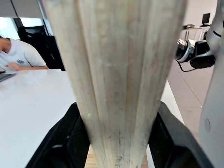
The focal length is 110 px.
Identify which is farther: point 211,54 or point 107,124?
point 211,54

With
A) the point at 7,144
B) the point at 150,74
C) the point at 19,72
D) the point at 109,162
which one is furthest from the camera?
the point at 19,72

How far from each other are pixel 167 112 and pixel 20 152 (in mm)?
365

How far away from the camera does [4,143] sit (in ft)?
0.94

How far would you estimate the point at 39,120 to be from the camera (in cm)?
35.9

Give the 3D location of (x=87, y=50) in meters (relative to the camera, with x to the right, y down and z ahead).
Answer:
(-0.012, -0.018, 0.046)

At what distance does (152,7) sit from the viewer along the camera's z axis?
0.126 ft

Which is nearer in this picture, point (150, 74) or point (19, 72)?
point (150, 74)

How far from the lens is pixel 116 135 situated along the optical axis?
6.7 cm

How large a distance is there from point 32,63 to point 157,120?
4.295 feet

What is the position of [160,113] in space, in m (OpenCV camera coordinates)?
(0.026, 0.013, 0.062)

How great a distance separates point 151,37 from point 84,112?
50 millimetres

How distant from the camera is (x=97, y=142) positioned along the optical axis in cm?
7.3

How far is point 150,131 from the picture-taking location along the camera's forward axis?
0.221ft

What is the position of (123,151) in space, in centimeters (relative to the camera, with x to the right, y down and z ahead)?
(0.6, 4.3, 7.5)

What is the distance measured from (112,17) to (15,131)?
445mm

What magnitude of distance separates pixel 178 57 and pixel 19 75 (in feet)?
3.31

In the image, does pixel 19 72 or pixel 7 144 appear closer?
pixel 7 144

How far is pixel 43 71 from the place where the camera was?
0.81 meters

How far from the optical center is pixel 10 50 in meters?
0.95

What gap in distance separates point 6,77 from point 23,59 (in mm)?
324

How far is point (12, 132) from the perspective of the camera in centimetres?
32.2

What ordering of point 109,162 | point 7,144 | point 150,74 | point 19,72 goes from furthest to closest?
point 19,72, point 7,144, point 109,162, point 150,74
